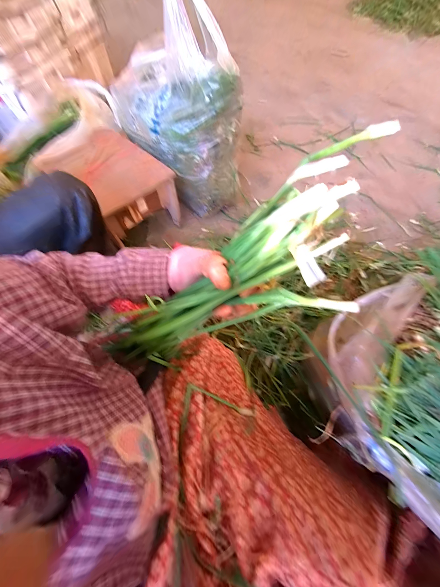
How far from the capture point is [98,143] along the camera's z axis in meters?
0.791

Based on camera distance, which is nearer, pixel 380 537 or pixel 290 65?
pixel 380 537

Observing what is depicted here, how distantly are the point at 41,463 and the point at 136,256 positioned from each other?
24.3cm

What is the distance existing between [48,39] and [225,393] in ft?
5.144

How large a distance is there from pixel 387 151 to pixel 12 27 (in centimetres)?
181.6

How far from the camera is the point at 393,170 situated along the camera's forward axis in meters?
1.158

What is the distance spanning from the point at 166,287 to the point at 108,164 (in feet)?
2.310

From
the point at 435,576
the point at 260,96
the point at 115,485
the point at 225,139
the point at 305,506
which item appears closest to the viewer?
the point at 115,485

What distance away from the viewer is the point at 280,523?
0.878 ft

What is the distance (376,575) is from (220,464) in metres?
0.207

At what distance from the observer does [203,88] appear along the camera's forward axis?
0.606 meters

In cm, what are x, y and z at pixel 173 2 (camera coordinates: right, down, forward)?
(-11.3, -69.9, 51.4)

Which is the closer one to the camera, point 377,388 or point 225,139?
point 377,388

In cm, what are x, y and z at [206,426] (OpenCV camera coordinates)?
(-2.1, 21.4, 34.4)

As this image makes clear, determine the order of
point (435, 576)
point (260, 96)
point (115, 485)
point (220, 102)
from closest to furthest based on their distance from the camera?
point (115, 485)
point (435, 576)
point (220, 102)
point (260, 96)

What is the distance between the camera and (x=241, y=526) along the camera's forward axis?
0.916 ft

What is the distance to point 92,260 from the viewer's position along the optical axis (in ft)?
1.081

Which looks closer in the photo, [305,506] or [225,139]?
[305,506]

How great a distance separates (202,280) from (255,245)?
86 millimetres

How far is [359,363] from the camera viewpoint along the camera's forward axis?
13.58 inches

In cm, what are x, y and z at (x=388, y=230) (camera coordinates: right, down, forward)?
(76.9, -28.6, 97.5)

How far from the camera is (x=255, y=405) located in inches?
17.20

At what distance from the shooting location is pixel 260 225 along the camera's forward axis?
227 mm
